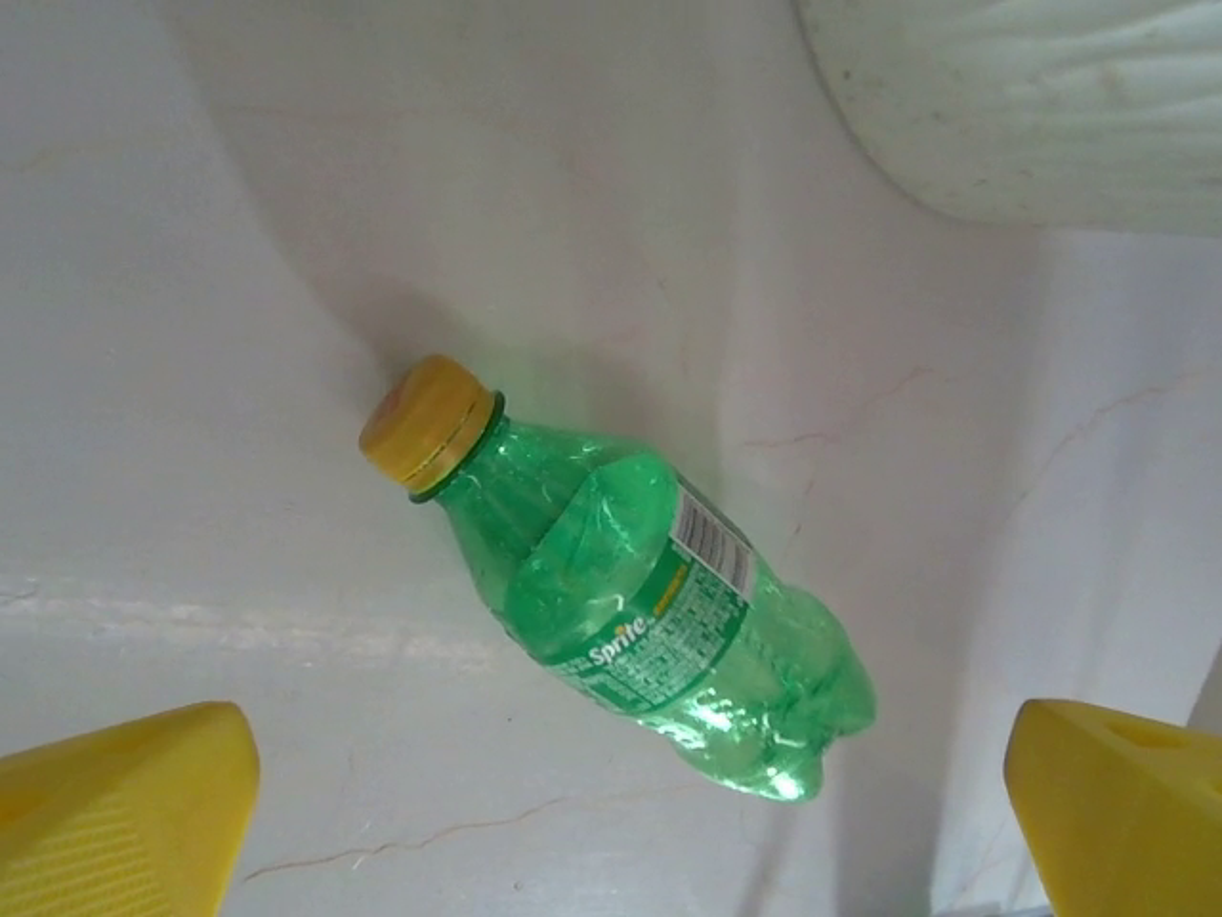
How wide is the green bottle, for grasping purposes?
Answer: around 6 centimeters
